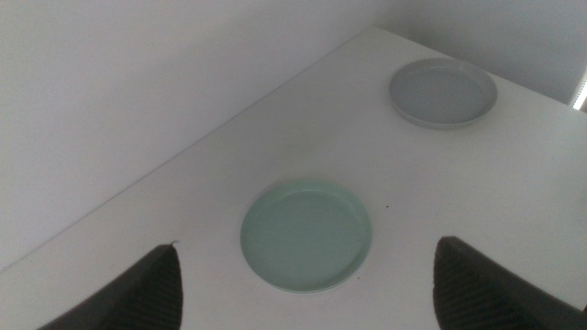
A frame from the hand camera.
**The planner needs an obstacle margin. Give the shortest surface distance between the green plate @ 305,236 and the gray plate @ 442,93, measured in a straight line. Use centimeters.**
17.9 cm

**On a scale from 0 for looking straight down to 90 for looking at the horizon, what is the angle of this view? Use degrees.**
42 degrees

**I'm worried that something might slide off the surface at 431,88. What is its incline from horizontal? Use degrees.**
2 degrees

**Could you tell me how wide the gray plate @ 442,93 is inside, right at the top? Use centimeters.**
16.5 cm

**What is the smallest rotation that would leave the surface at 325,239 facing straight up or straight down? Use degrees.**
2 degrees

